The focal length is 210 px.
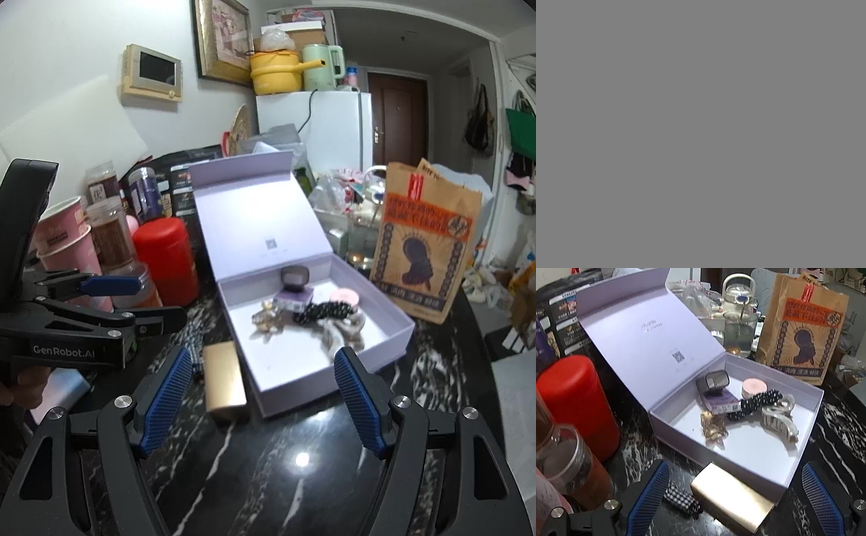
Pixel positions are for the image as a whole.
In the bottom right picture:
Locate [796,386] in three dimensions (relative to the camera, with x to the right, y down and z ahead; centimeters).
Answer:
(18.4, -3.0, 37.0)

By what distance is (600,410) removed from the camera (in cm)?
27.0

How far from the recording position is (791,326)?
0.348 metres

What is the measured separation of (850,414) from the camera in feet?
1.198

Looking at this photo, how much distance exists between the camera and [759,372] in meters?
0.409

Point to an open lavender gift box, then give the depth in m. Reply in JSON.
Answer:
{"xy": [685, 440], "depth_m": 0.285}

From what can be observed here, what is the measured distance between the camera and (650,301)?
386mm

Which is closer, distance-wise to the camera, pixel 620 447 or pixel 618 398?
pixel 620 447

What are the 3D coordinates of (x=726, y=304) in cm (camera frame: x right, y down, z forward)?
(6.5, -27.7, 53.8)

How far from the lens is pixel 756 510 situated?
0.208 metres

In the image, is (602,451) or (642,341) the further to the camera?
(642,341)

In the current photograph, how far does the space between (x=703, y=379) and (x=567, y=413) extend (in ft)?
0.761

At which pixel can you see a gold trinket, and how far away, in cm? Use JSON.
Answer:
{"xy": [713, 428], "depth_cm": 32.9}

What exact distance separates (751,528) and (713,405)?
0.631ft

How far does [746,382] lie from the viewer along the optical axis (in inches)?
16.05

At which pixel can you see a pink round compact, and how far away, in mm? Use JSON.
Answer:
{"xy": [754, 386], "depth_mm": 397}

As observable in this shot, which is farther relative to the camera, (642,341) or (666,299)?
(666,299)

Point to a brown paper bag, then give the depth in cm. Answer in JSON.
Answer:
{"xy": [801, 338], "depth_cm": 36.3}

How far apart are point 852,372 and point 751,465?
1609 millimetres

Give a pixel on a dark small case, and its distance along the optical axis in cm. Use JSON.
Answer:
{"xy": [713, 381], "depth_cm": 34.6}

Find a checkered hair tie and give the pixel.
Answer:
(681, 500)

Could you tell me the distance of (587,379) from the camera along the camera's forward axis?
0.238m

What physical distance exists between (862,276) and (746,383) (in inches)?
99.22
